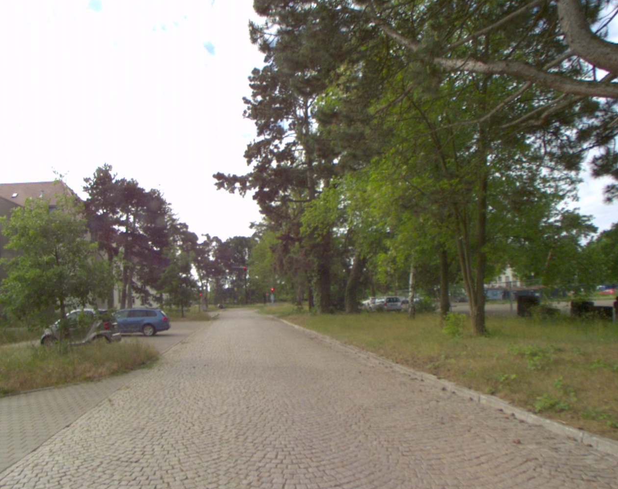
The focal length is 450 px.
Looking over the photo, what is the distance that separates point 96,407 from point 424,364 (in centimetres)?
673

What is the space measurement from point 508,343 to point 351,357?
391cm

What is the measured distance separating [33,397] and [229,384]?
375 centimetres

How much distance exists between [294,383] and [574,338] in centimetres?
795

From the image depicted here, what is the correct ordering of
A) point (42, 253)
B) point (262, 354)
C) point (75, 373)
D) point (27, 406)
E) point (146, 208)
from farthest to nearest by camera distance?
point (146, 208) → point (262, 354) → point (42, 253) → point (75, 373) → point (27, 406)

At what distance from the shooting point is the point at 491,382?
24.9ft

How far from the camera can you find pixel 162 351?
51.8 ft

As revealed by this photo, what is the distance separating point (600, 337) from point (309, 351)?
7.64 m

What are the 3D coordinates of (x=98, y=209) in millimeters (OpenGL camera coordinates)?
(-24977, 4247, -50372)

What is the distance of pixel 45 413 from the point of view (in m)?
6.41

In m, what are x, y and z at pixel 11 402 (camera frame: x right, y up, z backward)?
(-5.41, -2.82, -7.06)

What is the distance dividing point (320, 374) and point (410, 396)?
2.47 m

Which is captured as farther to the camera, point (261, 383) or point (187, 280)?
point (187, 280)

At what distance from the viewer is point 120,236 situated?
55.1 meters

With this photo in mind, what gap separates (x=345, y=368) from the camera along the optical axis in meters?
10.6

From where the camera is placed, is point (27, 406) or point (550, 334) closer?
point (27, 406)

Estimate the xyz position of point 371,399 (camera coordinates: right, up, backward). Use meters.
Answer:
(0.98, -2.55, -7.36)

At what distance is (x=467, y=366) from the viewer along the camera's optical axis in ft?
29.9

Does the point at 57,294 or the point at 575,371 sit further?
the point at 57,294

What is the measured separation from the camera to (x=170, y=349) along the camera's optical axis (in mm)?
16536

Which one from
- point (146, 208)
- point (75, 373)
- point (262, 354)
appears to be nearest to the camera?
point (75, 373)

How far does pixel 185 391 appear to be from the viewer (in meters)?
7.96

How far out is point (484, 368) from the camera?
27.6 ft
